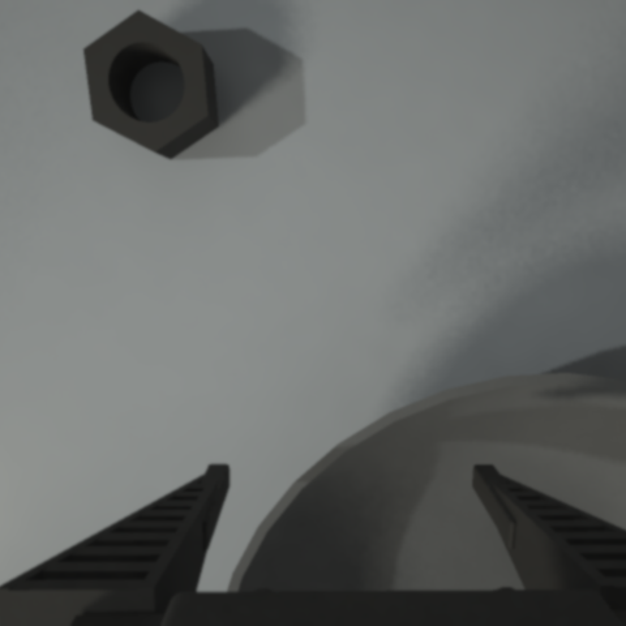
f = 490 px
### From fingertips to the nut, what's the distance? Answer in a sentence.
The gap between the jaw tips and the nut is about 13.1 cm.

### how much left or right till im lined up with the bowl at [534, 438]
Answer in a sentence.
To line the gripper up with the bowl, it needs to move 6.4 cm to the right.

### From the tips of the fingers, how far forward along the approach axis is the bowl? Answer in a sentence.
Only counting the approach direction, the bowl is forward of the fingertip plane by 3.3 cm.

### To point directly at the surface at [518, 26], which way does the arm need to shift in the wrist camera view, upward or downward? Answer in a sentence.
In the camera picture, the vertical way to aim at the surface at [518, 26] is up.

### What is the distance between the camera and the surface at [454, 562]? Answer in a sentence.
The photo places the surface at [454, 562] at a depth of 18.1 cm.

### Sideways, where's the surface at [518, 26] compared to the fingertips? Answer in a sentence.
The sideways correction needed to align the end effector with the surface at [518, 26] is 5.4 cm to the right.

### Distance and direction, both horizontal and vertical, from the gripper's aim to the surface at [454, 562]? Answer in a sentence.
The in-plane displacement between the gripper axis and the surface at [454, 562] amounts to 4.1 cm to the right and 5.6 cm down.

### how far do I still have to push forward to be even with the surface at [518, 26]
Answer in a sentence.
Along where the gripper points, the separation between its tips and the surface at [518, 26] is 4.2 cm.

